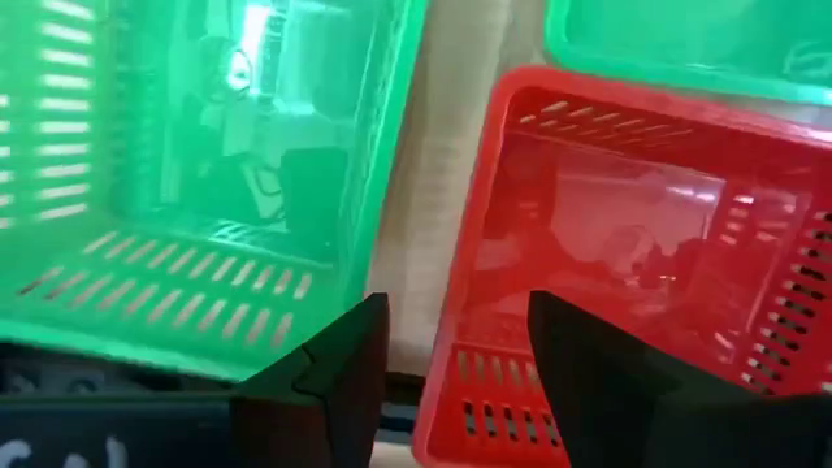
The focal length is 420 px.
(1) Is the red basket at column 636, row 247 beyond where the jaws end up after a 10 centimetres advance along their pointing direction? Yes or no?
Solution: No.
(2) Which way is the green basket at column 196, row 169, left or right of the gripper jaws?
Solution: Left.
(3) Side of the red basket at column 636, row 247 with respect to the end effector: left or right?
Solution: Right.
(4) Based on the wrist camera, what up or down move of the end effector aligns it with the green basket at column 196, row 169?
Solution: Up: 2.7 centimetres.
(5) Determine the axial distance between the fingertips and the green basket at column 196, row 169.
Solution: 5.6 centimetres.
